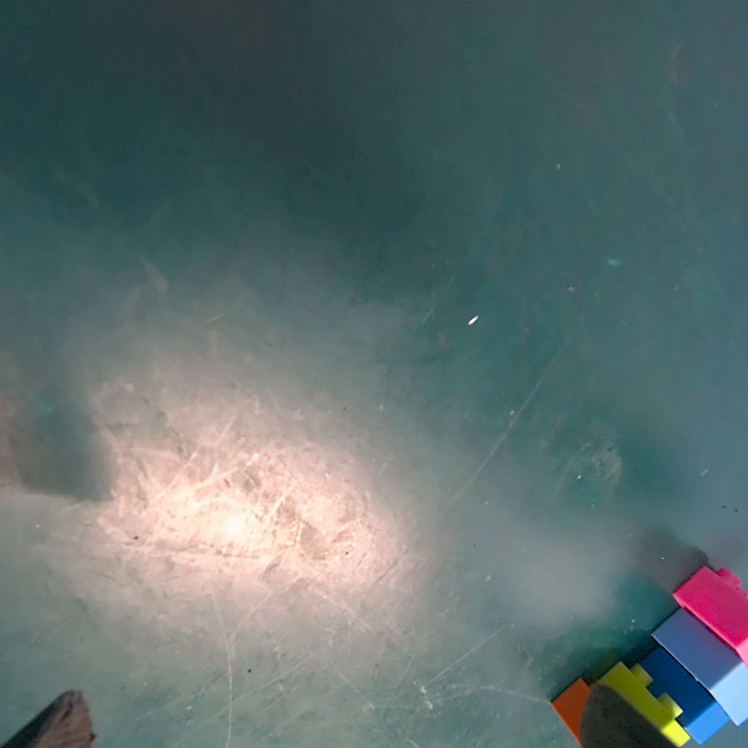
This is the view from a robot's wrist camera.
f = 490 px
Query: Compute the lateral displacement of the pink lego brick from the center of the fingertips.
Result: right 18.0 centimetres
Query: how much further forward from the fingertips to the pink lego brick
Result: 9.2 centimetres
